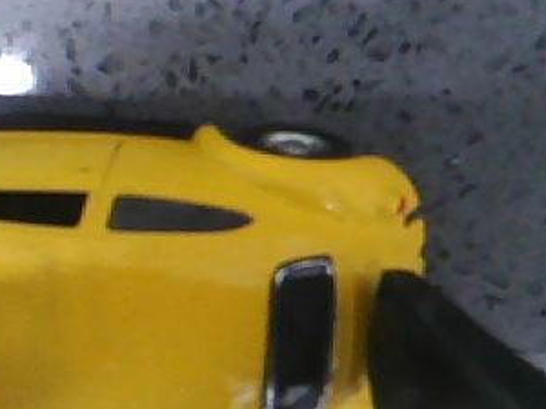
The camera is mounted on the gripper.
### Depth reading at point <410, 335>?
0.106 m.

### closer to camera: point <241, 215> or point <483, 239>?
Point <241, 215>.

### how far away is point <543, 106> from the camera in this shot
0.144 m.

### How far is point <441, 288> from me, looking through this camera?
0.154 m.

### Give me the depth of point <204, 8>.
0.137 m.

### Distance of point <204, 8> relative to point <410, 335>?
0.060 m.

